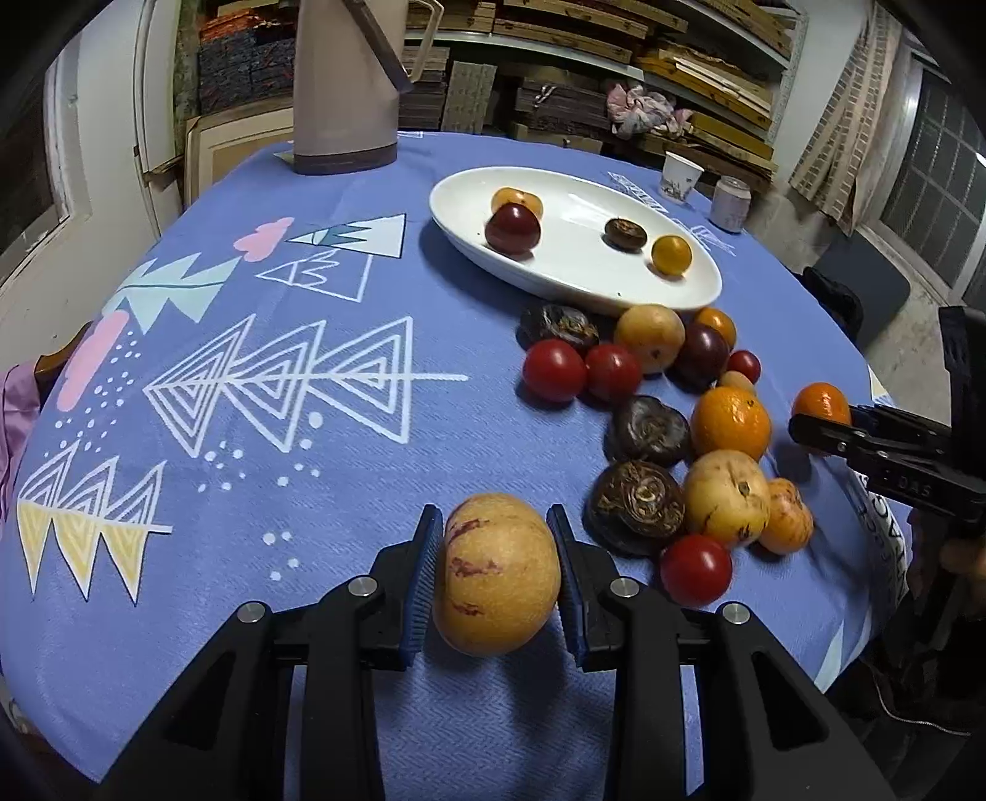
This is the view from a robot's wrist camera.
(1) Width of the small red tomato at column 553, row 365 greater than 4.6 centimeters? Yes or no?
Solution: no
(2) Determine whether the dark red fruit at column 511, row 229 or the yellow-brown round fruit at column 727, row 493 is closer to the camera.
Solution: The yellow-brown round fruit, by the look of it.
(3) How far off is the small red tomato at column 553, row 365 from whoever took this picture (cm)?
Solution: It's 17.6 centimeters away.
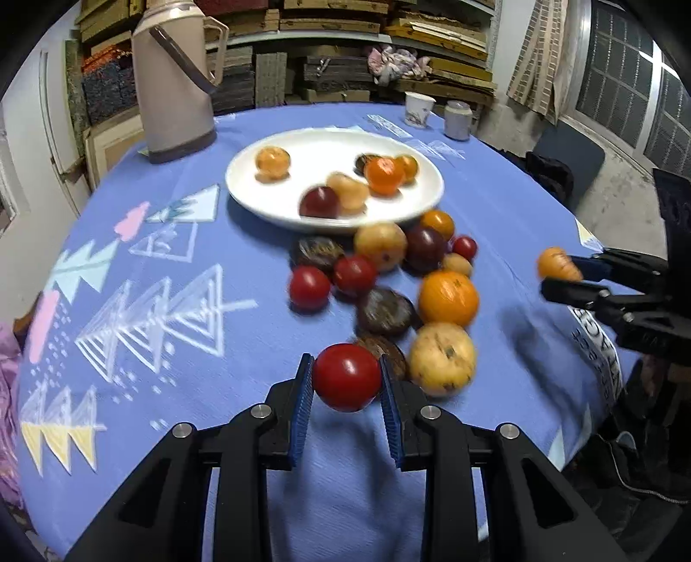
(4) Width of the dark brown round fruit at column 385, row 313 greater than 2 centimeters? Yes or no?
Solution: yes
(5) Determine whether the dark brown round fruit at column 385, row 313 or the white plate is closer to the camera.
Solution: The dark brown round fruit, by the look of it.
(6) How far off is the small red tomato at column 346, row 375 from whoever took this picture (cm)?
Solution: It's 10.4 centimeters away.
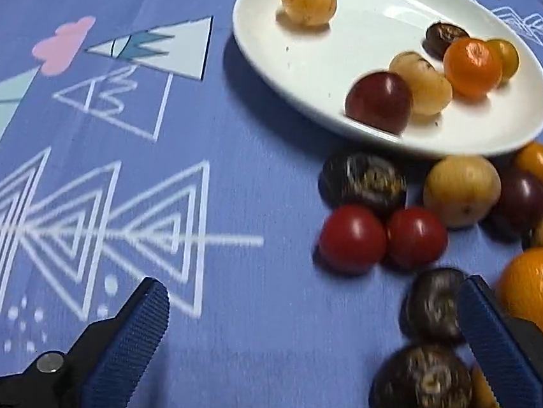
(7) How far off is the small red tomato at column 352, row 239 from whoever took this picture (cm)?
Solution: It's 17.4 centimeters away.
